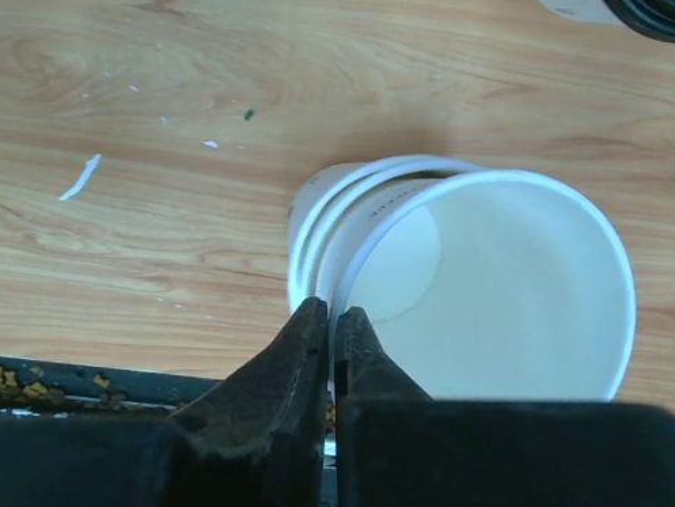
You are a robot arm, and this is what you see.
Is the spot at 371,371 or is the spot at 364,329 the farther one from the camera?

The spot at 364,329.

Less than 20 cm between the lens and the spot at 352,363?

Yep.

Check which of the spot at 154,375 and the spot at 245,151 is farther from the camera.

The spot at 154,375.

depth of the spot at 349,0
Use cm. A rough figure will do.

28 cm.

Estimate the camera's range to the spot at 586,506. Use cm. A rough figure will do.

3 cm.

